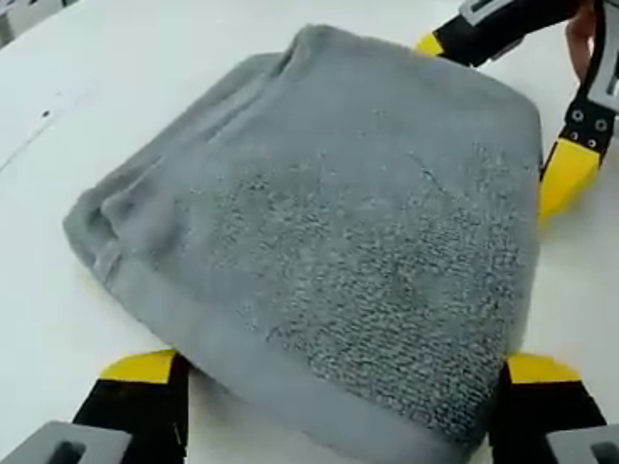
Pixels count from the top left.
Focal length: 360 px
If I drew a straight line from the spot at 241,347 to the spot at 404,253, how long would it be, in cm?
5.8cm
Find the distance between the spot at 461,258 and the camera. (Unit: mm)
108mm
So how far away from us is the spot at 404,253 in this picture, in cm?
11.2cm
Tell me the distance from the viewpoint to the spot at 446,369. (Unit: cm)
8.9cm
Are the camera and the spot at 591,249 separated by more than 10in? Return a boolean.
false
